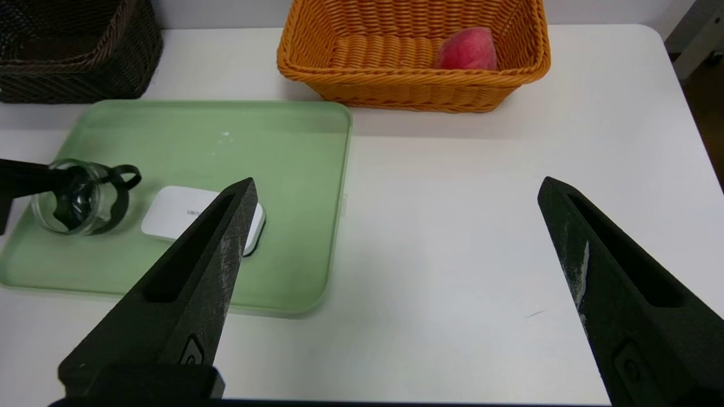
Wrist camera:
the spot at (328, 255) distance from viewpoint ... 38.9 centimetres
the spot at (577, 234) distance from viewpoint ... 9.5 centimetres
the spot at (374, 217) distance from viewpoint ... 40.7 centimetres
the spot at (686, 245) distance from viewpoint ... 36.0 centimetres
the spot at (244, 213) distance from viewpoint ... 10.9 centimetres
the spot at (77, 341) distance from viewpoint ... 37.2 centimetres
